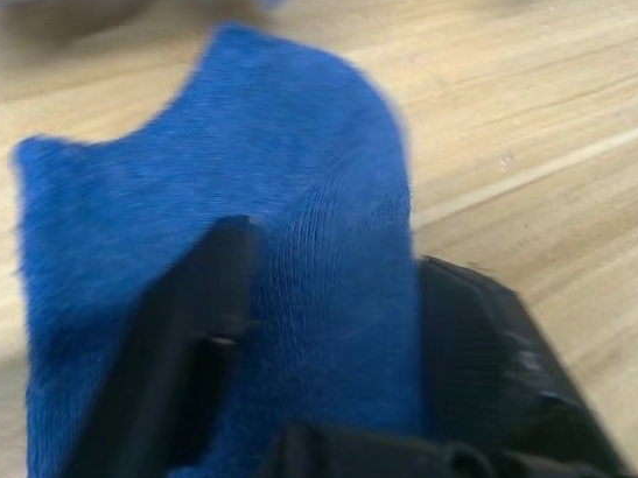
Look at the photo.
**Question:** How much distance lies between the surface at (x=167, y=343) and the surface at (x=435, y=168), point to point? (Unit: metres) Digits only.
**Answer:** 0.110

**Question:** Looking at this photo, what's the depth of the surface at (x=123, y=25)? (Unit: metres) Digits only.
**Answer:** 0.140

**Question:** Of the surface at (x=582, y=266) and the surface at (x=167, y=343), which is a longer way from the camera?
**Answer:** surface at (x=582, y=266)

**Question:** From this vantage point, how far off is the surface at (x=435, y=168)? (Unit: metres) Digits only.
**Answer:** 0.148

**Question:** At what distance from the camera does the surface at (x=210, y=401) appear? (Unit: metres) Digits only.
**Answer:** 0.065

**Question:** What depth would a depth sensor at the camera report for the surface at (x=7, y=424)? (Unit: metres) Digits only.
**Answer:** 0.095

